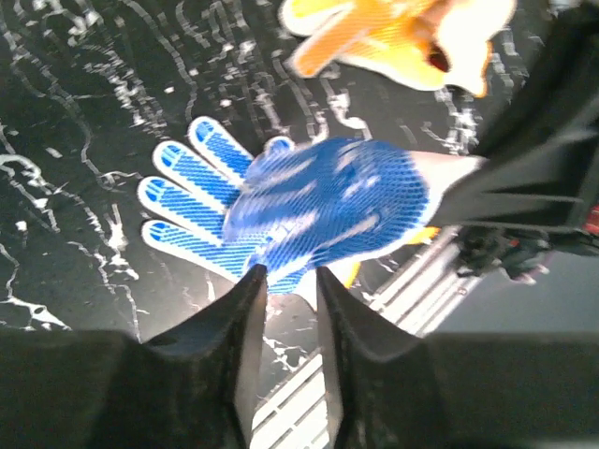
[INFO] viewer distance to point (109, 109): 11.4 inches.
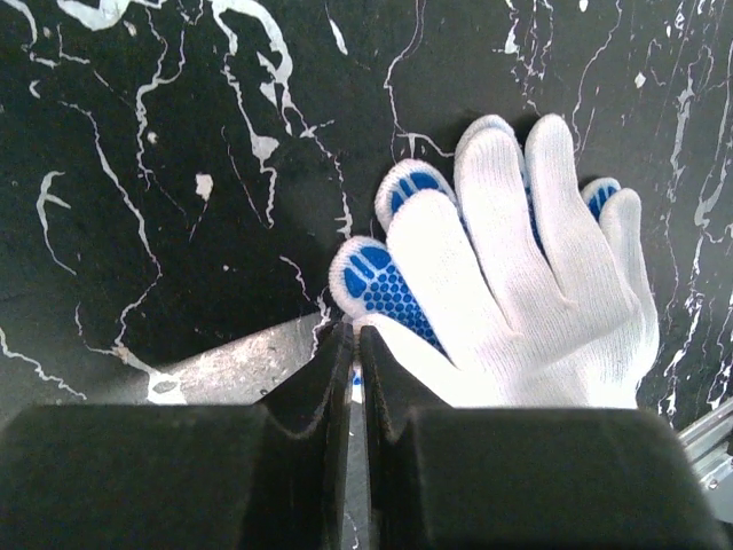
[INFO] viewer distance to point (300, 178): 5.6 inches.
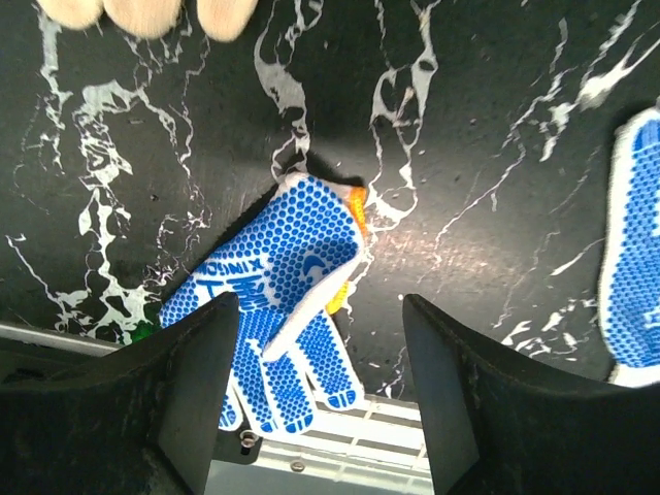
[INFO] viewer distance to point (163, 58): 6.9 inches.
